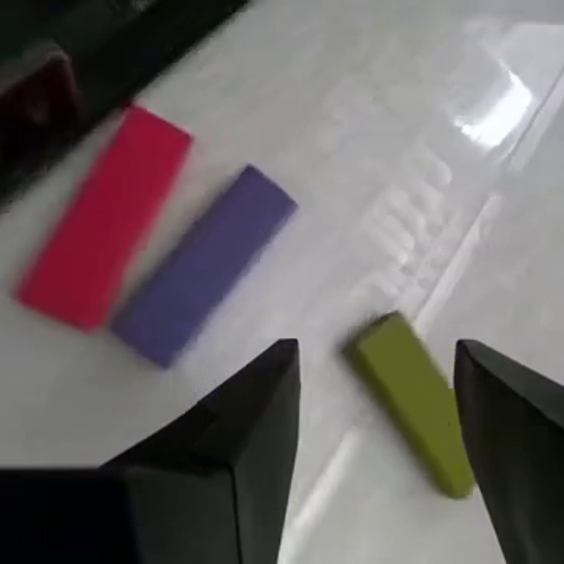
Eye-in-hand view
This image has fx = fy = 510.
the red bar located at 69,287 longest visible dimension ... 7 centimetres.
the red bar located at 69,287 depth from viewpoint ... 15 centimetres.
